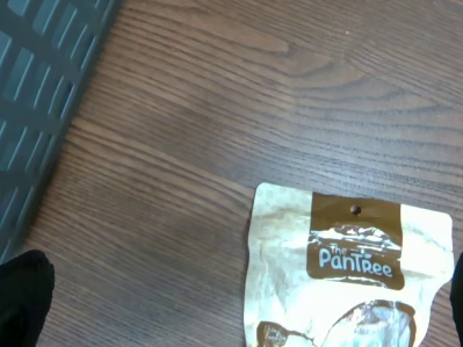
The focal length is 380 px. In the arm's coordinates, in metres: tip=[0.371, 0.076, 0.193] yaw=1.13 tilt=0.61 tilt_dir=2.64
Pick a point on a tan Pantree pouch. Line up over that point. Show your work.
Tan Pantree pouch: at (352, 267)
Where the gripper would land: (233, 220)
Offset right in the image ≈ 0.086 m
Offset up in the image ≈ -0.032 m
Image right, in the arm's axes = (cos(yaw), sin(yaw)) = (cos(1.13), sin(1.13)) = (0.427, 0.904)
Image up, in the arm's axes = (-sin(yaw), cos(yaw)) = (-0.904, 0.427)
Move = offset right × image right + offset up × image up = 0.086 × (0.427, 0.904) + (-0.032) × (-0.904, 0.427) = (0.066, 0.064) m
Target = tip + move = (0.371, 0.076) + (0.066, 0.064) = (0.437, 0.140) m
Length of the move = √(0.066² + 0.064²) = 0.092 m
Already lined up (within 0.02 m)? 0.092 ≥ 0.02, so no
